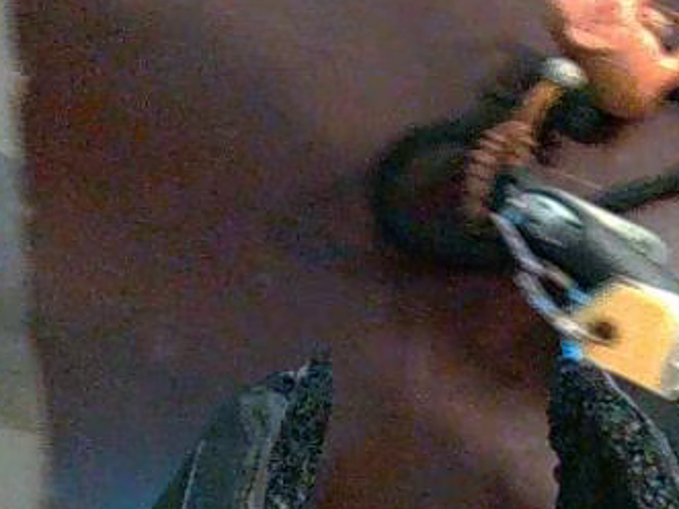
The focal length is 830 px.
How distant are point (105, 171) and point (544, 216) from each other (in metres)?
0.092

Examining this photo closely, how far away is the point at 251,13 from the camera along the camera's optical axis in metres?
0.193

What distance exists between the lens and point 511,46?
0.596 ft

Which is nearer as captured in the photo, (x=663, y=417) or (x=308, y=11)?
(x=663, y=417)

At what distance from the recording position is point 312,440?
0.321 feet

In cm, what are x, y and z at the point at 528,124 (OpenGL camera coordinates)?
(3.7, 2.6, -16.4)

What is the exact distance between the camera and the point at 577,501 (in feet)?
0.321

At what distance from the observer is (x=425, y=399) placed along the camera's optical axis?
14.7 centimetres

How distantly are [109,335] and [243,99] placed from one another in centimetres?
5.9

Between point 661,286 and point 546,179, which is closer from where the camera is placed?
point 661,286

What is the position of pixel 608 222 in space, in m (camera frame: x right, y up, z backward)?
(0.049, 0.006, -0.149)

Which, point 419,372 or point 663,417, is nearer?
point 663,417

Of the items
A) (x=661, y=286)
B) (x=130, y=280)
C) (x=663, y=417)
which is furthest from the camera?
(x=130, y=280)

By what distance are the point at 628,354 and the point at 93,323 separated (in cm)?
9.8

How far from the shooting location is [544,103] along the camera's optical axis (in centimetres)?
16.4

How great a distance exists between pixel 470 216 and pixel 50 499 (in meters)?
0.092

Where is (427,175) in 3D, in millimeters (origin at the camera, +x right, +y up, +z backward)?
(17, 16, -163)

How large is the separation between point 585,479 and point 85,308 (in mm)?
104

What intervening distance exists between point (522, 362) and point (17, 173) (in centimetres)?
11.2

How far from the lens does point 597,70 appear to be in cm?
16.2

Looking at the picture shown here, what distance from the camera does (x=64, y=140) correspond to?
18.1 cm

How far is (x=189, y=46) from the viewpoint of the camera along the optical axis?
190mm

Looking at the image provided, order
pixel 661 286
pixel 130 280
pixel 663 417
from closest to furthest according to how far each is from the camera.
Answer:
1. pixel 663 417
2. pixel 661 286
3. pixel 130 280
